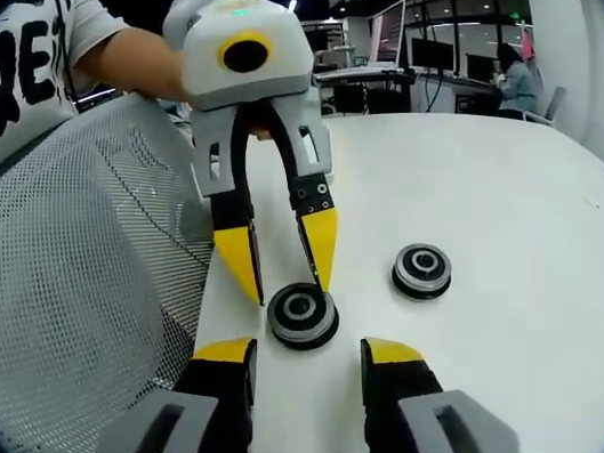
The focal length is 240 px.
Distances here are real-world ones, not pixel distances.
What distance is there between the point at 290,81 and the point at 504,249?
8.77 inches

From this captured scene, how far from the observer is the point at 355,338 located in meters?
0.136

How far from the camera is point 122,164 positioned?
0.175 m

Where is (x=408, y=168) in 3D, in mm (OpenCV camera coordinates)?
(144, -79, 299)

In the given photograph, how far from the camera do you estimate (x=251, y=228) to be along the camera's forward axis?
0.141 m

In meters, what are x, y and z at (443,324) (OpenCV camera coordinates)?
(0.093, 0.064, 0.129)

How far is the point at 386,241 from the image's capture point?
19.9 cm

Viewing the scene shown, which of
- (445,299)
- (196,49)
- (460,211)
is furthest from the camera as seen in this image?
(460,211)

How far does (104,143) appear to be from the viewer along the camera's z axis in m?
0.161

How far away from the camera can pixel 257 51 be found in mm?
97

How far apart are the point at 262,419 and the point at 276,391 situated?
2.0 centimetres

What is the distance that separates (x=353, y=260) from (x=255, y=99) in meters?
0.139

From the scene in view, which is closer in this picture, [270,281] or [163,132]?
[270,281]

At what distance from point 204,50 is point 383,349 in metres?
0.161

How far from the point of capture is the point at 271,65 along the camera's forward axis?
10.9cm

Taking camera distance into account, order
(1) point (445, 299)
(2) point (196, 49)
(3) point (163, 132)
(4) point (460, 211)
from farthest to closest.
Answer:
(3) point (163, 132) > (4) point (460, 211) > (1) point (445, 299) > (2) point (196, 49)

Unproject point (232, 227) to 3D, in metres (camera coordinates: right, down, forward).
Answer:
(-0.039, 0.001, 0.133)

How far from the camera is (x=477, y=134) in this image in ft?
1.325

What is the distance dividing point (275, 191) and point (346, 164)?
0.355 feet

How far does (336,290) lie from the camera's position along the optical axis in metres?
0.168

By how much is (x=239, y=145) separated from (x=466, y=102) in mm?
2160

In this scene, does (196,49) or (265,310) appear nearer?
(196,49)

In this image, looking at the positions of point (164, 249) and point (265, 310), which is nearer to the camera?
point (265, 310)
